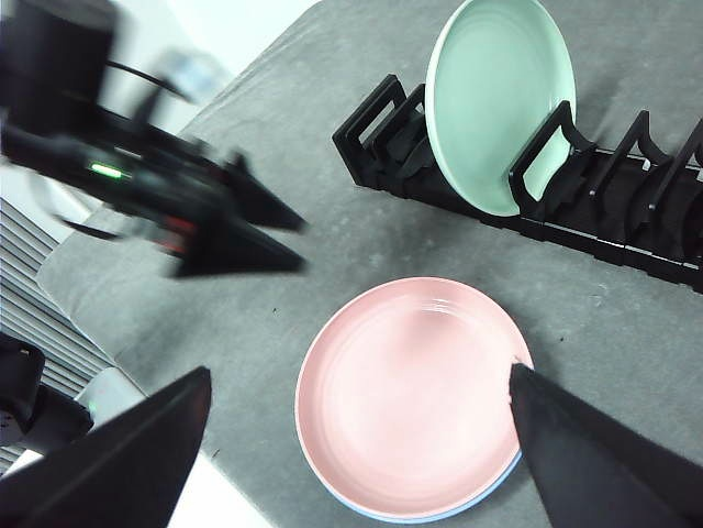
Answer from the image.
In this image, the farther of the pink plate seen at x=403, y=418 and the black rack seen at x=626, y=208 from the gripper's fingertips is the black rack.
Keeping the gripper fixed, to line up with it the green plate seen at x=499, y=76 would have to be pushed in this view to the left.
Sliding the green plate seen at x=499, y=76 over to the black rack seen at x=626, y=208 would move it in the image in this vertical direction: down.
